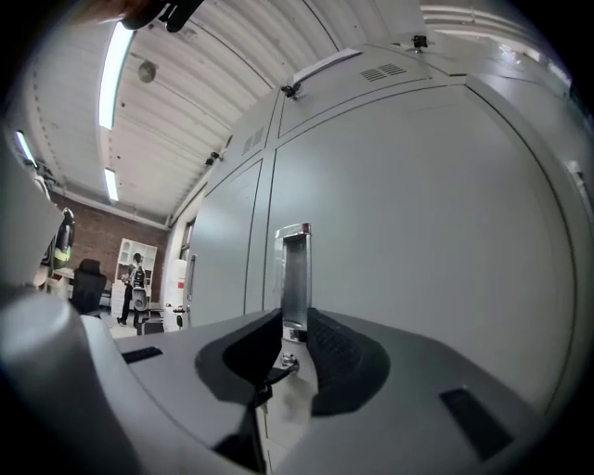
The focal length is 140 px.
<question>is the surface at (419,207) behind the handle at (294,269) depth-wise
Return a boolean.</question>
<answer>false</answer>
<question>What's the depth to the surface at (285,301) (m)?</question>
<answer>Looking through the camera, the surface at (285,301) is about 0.125 meters away.</answer>
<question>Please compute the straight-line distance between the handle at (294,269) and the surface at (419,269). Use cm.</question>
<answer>The 3D distance between the handle at (294,269) and the surface at (419,269) comes to 9.8 centimeters.</answer>
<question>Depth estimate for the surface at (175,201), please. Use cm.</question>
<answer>The surface at (175,201) is at a depth of 269.1 centimeters.</answer>
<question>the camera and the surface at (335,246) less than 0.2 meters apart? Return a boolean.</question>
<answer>true</answer>
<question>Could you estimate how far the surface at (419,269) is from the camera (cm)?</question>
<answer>Relative to the camera, the surface at (419,269) sits at a depth of 6.7 centimeters.</answer>
